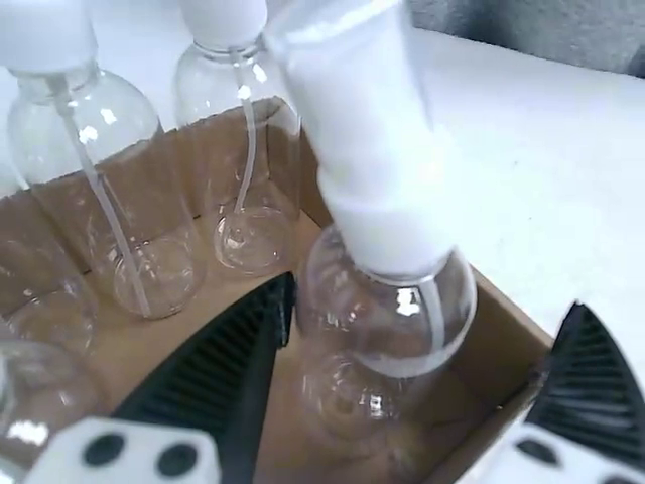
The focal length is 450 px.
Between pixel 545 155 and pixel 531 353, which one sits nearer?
pixel 531 353

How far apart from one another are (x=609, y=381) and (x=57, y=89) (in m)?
0.146

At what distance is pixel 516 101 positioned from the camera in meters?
0.336

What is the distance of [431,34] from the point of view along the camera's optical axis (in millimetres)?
388

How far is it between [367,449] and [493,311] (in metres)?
0.072

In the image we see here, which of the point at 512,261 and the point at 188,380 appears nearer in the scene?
the point at 188,380

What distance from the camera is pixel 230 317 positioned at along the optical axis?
0.369 ft

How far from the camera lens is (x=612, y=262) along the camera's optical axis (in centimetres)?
24.5

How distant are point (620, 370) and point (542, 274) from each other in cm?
15.1

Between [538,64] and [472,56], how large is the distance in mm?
54

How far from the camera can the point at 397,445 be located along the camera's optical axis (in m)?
0.178

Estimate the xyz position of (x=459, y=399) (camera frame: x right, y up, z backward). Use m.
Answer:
(0.053, -0.066, -0.191)

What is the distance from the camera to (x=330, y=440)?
0.582 ft

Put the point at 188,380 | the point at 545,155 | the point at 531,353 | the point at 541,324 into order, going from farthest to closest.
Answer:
the point at 545,155
the point at 541,324
the point at 531,353
the point at 188,380

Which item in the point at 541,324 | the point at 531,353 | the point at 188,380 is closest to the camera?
the point at 188,380

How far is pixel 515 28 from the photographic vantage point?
337mm

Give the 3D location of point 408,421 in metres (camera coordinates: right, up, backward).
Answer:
(0.031, -0.072, -0.183)

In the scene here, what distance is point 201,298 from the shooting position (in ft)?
0.696

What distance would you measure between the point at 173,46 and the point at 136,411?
337 mm

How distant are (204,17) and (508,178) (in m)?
0.213

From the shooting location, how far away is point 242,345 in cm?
10.7

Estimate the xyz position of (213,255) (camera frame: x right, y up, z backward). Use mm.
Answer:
(-59, -7, -225)

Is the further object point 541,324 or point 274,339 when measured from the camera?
point 541,324
